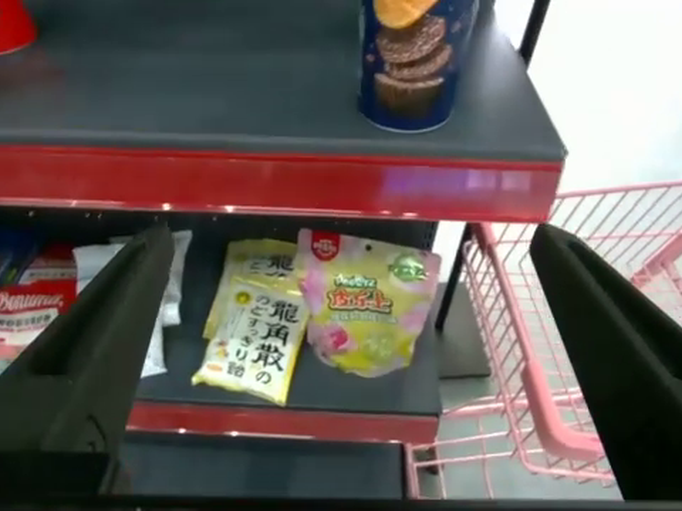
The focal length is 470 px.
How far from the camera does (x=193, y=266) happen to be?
0.754 metres

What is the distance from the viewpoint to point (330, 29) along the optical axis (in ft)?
1.384

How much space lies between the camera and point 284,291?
2.294 ft

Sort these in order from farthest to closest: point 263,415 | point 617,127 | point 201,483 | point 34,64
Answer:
point 617,127 → point 201,483 → point 263,415 → point 34,64

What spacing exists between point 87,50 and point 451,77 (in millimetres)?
311

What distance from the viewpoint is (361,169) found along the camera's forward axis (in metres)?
0.297

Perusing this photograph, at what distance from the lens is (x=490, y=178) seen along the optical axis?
300 millimetres

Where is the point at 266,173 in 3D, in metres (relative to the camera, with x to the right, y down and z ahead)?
(-0.048, -0.052, 0.300)

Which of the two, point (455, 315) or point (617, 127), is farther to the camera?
point (617, 127)

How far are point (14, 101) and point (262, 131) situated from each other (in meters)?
0.192

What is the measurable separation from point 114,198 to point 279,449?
776mm

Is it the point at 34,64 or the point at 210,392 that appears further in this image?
the point at 210,392

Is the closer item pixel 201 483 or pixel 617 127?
pixel 201 483

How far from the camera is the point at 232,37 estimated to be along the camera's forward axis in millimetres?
410

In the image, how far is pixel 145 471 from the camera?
91.8cm

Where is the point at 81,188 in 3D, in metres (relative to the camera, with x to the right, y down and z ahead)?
(-0.174, -0.045, 0.305)

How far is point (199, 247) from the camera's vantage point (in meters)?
0.778

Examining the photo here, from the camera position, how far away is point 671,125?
2.138 m

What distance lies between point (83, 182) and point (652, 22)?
134.36 inches

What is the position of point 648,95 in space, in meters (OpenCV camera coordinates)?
(1.431, -0.748, 2.291)

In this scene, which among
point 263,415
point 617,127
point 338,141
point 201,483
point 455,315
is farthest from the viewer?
point 617,127

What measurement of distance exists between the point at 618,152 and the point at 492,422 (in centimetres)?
141.4

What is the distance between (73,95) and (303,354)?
0.436m
